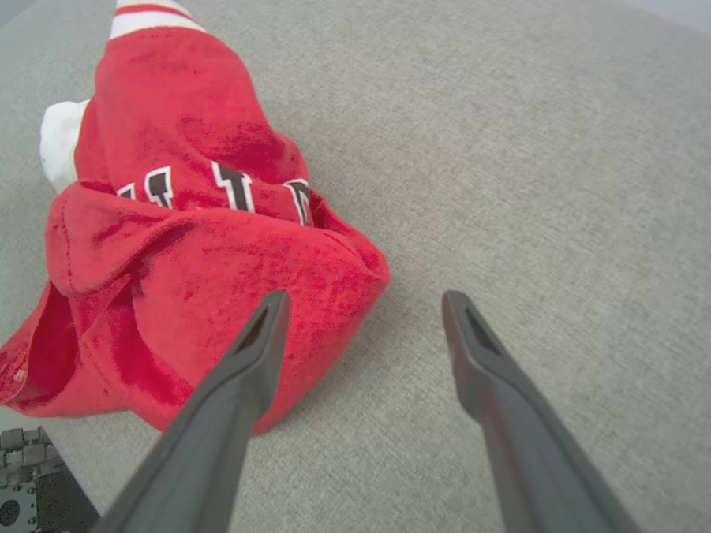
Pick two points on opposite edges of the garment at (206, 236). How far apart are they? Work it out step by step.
Real size ≈ 15.5 cm
Endpoints: (158, 428), (248, 75)
Apparent size = √((248 - 158)² + (428 - 75)²) = 364 px
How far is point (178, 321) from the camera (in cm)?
14.6
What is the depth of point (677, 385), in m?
0.16
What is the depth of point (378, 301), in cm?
19.3
